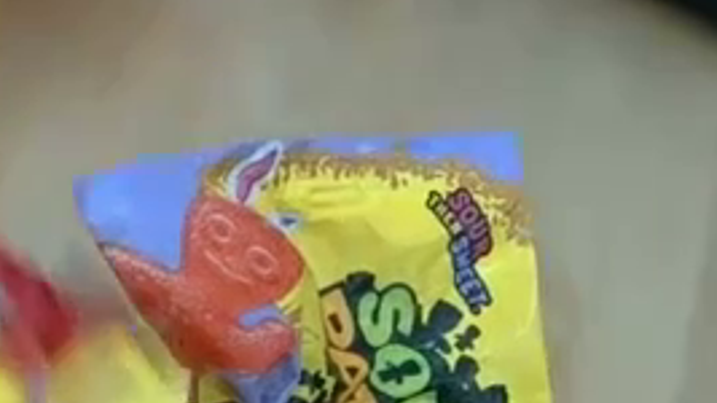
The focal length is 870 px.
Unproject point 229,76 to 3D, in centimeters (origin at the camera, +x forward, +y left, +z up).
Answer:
(39.1, 5.8, 5.5)

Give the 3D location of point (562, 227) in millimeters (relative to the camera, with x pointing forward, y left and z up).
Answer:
(412, -88, -13)

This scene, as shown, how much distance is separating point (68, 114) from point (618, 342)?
24.7cm

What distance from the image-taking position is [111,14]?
1.271ft

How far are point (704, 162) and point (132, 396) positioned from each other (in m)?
0.333

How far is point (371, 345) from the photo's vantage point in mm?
121

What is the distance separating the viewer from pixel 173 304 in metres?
0.109

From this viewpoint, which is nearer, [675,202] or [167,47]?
[167,47]

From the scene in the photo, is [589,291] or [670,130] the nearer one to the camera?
[589,291]

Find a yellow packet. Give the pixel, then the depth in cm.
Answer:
[396,321], 12.4 cm

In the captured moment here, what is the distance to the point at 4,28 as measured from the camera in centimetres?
36.0

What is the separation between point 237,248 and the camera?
0.387ft

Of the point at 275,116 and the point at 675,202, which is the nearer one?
the point at 275,116

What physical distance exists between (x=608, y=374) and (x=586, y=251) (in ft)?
0.197

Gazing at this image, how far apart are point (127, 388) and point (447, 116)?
223mm

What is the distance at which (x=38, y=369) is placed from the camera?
0.257 metres

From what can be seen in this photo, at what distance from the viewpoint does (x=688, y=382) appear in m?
0.387

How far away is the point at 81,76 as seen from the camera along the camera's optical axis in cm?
36.1
